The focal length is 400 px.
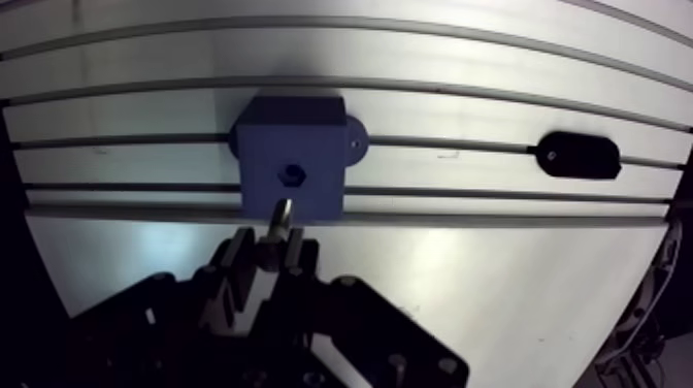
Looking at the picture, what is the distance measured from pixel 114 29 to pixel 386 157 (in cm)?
26.8

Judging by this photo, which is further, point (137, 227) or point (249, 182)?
point (137, 227)

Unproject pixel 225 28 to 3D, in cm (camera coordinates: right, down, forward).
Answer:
(-9.3, -14.0, 28.2)

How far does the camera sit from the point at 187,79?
0.31 m

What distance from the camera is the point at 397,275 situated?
404 millimetres

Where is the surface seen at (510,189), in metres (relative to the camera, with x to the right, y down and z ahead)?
(0.167, -0.015, 0.367)

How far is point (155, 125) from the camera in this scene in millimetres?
320

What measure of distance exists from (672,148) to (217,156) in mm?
505

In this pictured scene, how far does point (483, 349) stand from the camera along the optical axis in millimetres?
479

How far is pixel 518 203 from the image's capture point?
0.38 m

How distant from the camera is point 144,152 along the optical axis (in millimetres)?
333

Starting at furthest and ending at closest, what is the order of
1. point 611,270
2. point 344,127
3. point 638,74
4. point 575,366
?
point 575,366
point 611,270
point 638,74
point 344,127

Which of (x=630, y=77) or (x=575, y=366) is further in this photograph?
(x=575, y=366)

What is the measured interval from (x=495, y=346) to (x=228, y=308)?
45.0cm

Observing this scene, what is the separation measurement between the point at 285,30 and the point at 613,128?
33.2 centimetres

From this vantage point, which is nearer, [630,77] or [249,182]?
[249,182]

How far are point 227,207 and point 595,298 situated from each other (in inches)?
18.73

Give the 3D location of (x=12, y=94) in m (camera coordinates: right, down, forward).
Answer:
(-0.337, -0.113, 0.287)

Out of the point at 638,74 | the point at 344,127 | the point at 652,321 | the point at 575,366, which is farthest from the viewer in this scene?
the point at 652,321

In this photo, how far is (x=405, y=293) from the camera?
16.49 inches

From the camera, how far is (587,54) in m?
0.30

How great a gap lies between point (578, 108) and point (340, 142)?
0.24m

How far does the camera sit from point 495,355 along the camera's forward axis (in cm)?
48.9
